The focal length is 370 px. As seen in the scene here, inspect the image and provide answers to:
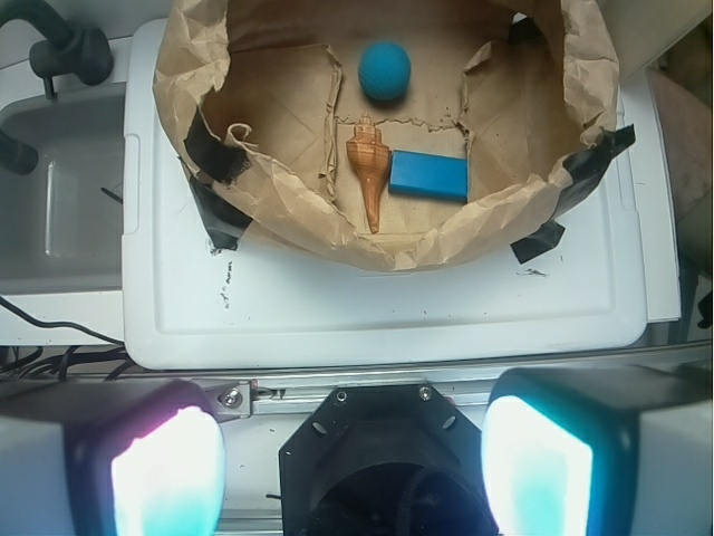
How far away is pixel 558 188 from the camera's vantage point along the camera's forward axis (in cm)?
16.8

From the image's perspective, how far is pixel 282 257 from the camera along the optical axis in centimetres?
28.8

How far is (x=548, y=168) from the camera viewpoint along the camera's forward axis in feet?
0.930

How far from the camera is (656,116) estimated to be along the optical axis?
0.966 ft

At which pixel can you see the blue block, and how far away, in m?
(428,174), 0.280 m

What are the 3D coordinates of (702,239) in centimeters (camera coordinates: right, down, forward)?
(40.9, -3.8, 37.2)

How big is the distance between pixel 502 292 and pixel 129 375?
0.303m

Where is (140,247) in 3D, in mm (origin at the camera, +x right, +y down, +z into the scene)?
(-159, -21, 288)

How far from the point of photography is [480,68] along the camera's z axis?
28.4cm

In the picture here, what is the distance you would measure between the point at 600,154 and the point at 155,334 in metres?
0.310

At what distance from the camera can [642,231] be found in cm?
28.8

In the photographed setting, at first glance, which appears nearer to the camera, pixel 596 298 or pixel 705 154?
pixel 596 298

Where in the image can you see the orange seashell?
[367,165]

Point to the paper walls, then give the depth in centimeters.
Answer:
(335, 230), 17.0 centimeters

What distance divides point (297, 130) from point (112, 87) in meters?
0.177

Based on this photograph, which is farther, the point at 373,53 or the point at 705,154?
the point at 705,154

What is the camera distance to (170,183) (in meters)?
0.292

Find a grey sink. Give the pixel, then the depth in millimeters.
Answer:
(56,191), 325 millimeters

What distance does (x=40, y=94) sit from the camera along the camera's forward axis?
315 mm

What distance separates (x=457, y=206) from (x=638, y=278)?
6.30 inches

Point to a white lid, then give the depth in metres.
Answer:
[378, 312], 0.284 metres
